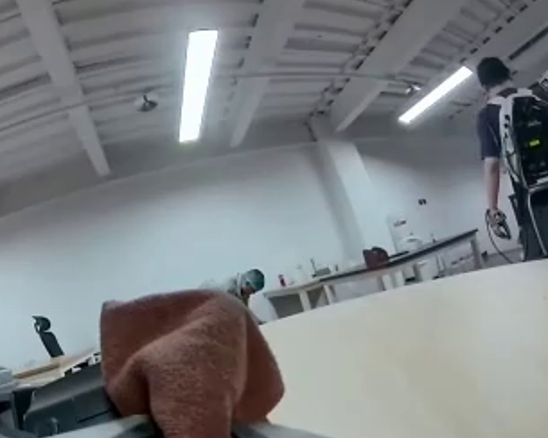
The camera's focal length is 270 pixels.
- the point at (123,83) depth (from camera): 7.6 feet
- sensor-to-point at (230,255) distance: 11.0 feet
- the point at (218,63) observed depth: 8.8 feet
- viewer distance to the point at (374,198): 13.6 feet
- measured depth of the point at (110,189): 10.1 feet
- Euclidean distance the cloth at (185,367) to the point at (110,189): 12.0 feet
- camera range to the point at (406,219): 14.2 feet
